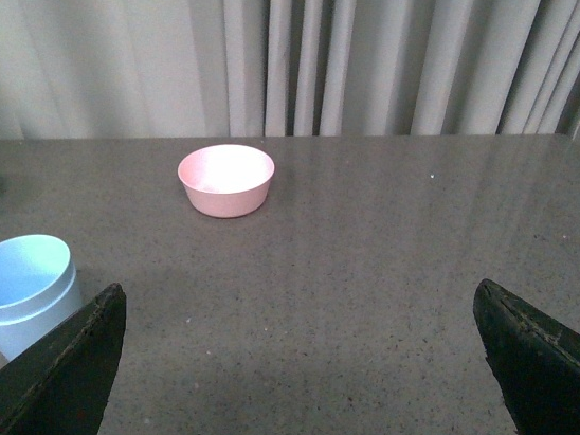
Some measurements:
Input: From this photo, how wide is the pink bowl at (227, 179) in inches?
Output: Approximately 4.5 inches.
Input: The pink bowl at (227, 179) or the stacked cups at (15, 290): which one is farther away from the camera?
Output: It's the pink bowl.
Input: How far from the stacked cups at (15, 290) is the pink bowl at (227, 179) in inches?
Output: approx 11.7 inches
